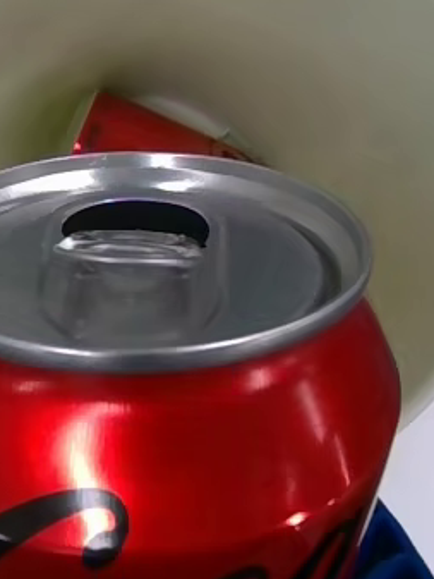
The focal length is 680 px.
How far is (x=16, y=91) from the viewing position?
0.295 m

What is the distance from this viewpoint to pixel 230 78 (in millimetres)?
364

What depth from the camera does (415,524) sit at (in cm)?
48.8

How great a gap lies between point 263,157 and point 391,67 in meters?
0.150

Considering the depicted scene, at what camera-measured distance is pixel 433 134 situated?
264 mm

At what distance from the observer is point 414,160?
0.915 ft

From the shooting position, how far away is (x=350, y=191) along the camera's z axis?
33.4 cm

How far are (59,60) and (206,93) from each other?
10.8 cm

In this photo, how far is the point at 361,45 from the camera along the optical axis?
27.3 centimetres

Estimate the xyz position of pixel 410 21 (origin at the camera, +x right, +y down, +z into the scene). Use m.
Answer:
(0.068, -0.095, 0.243)

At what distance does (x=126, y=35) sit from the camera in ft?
1.069

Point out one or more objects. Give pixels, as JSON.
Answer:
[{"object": "can", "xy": [143, 483]}]

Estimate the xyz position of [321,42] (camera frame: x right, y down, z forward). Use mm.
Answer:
(44, -106, 290)
